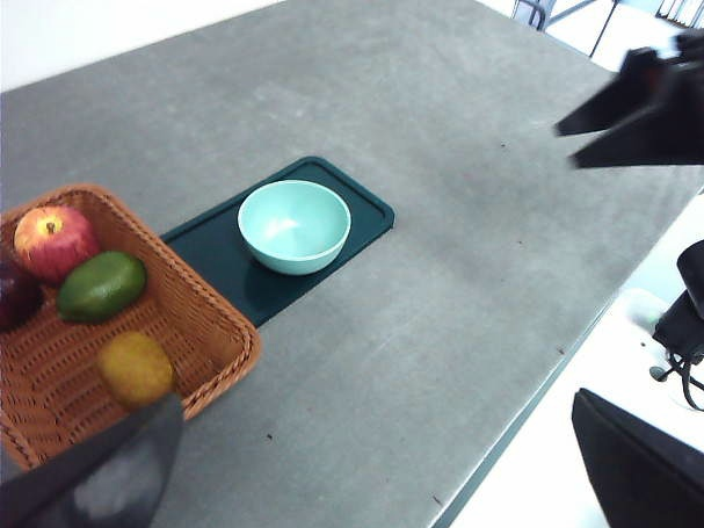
distance left right from fingers to the wicker basket seen at (58, 403)? Measure in mm.
Answer:
281 mm to the left.
distance left right from fingers to the green fruit seen at (109, 281)? Measure in mm.
Answer:
251 mm to the left.
Guess how far the green fruit seen at (109, 281) is from the lens. Measure in mm.
Answer:
490 mm.
How far off is the wicker basket seen at (58, 403) from whoever took this picture? Measure in mm.
Answer:
462 mm.
